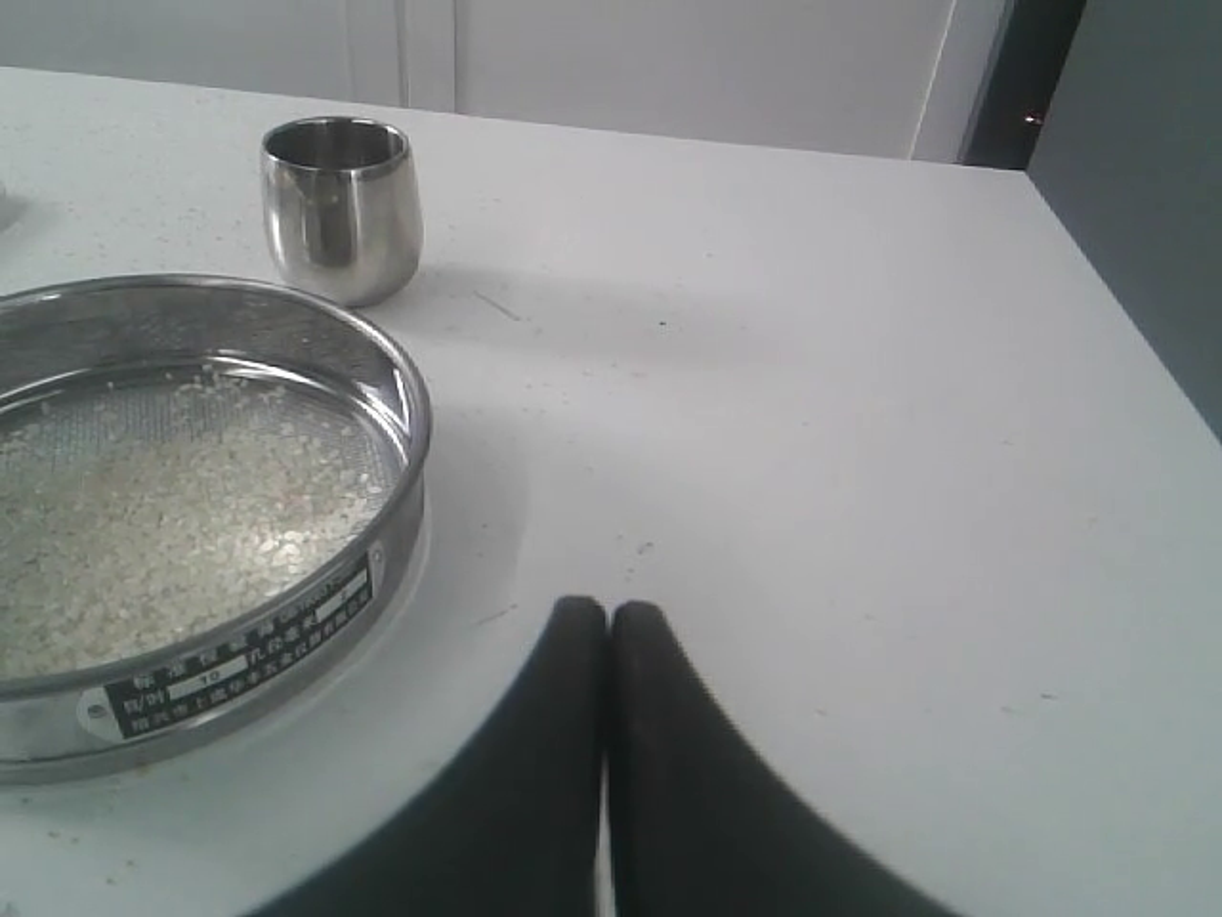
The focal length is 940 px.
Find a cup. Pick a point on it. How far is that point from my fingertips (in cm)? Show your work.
Where the fingertips would meet: pixel (604, 672), depth ≈ 12.0 cm
Cup: pixel (338, 209), depth ≈ 45.5 cm
Forward = object depth - fingertip depth = 45.5 - 12.0 = 33.5 cm
Right of the fingertips ≈ -12.9 cm
Down from the fingertips ≈ -13.5 cm
Total distance = √(forward² + right² + down²) = √(33.5² + (-12.9)² + (-13.5)²) = 38.4 cm
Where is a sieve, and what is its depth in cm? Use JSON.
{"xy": [392, 553], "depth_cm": 33.2}
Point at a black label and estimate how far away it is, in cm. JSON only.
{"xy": [241, 660], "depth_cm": 28.0}
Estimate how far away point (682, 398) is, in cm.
45.1
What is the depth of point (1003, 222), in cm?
63.7
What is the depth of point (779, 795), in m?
0.074
